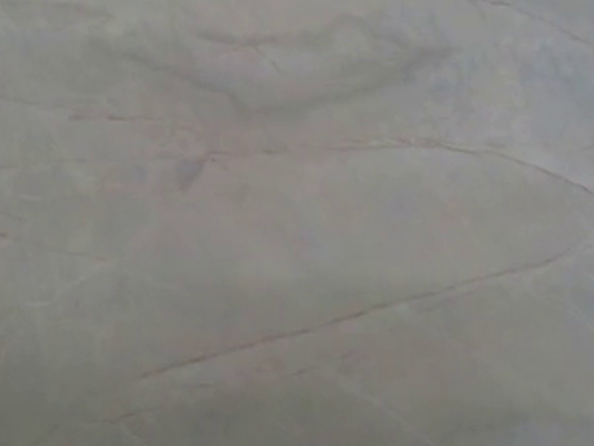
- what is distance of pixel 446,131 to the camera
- approximately 20.0 centimeters
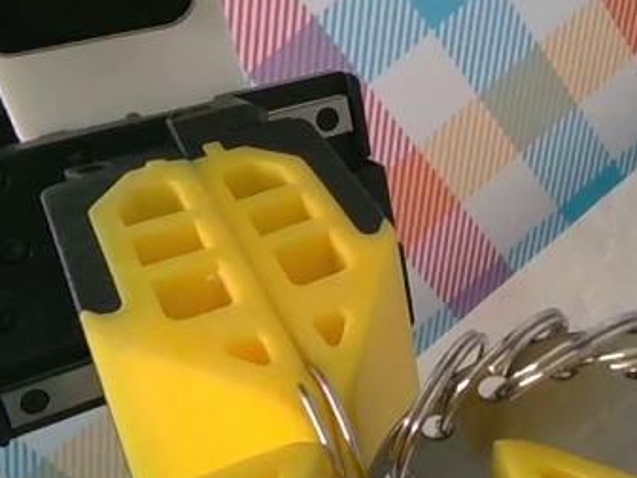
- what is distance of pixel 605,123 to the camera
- approximately 82.7 centimeters
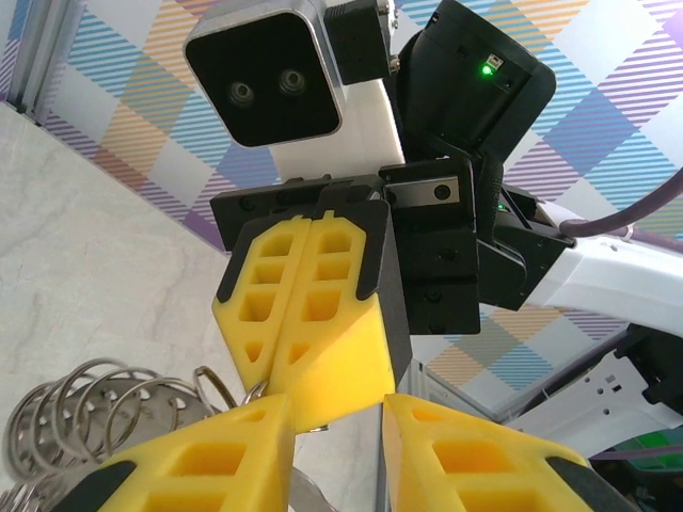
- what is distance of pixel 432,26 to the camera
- approximately 19.9 centimeters
